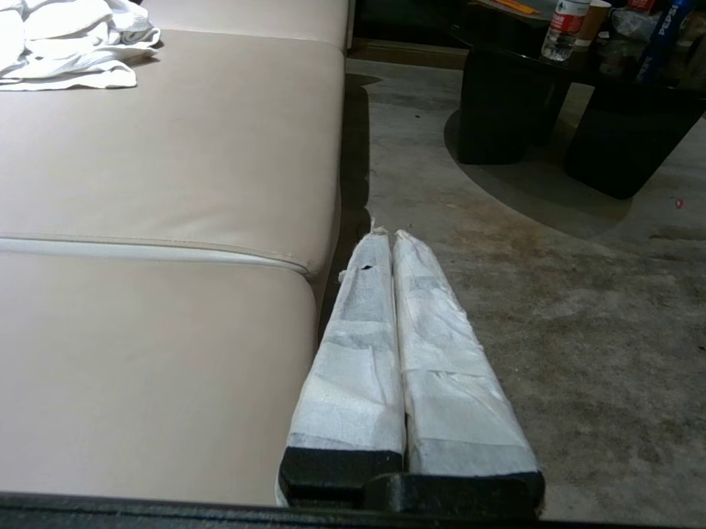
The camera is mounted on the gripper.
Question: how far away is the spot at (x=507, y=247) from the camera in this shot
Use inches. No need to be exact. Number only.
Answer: 49

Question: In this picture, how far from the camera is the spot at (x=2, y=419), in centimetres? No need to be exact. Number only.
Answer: 32

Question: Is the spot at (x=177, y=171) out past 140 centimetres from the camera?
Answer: nope

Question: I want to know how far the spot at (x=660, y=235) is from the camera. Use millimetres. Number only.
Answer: 1365

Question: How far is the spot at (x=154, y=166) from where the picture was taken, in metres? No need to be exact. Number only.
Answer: 0.58

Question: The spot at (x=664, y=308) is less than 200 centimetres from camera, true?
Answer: yep

